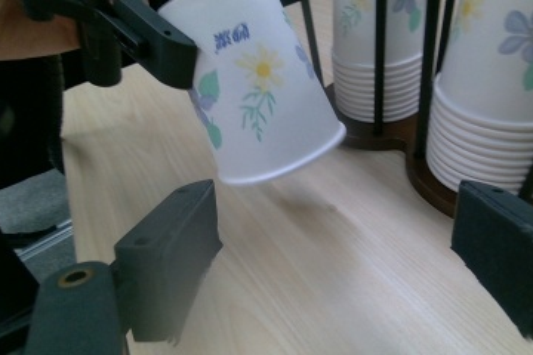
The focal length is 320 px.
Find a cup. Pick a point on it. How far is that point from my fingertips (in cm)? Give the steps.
Where the fingertips would meet: pixel (332, 202), depth ≈ 11.2 cm
Cup: pixel (265, 113), depth ≈ 13.8 cm
Ahead = object depth - fingertip depth = 13.8 - 11.2 = 2.6 cm
Right of the fingertips ≈ -2.7 cm
Down from the fingertips ≈ -3.6 cm
Straight-line distance = sqrt(ahead^2 + right^2 + down^2) = sqrt(2.6^2 + (-2.7)^2 + (-3.6)^2) = 5.2 cm
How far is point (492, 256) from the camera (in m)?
0.080
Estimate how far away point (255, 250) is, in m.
0.190
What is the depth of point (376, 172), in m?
0.220
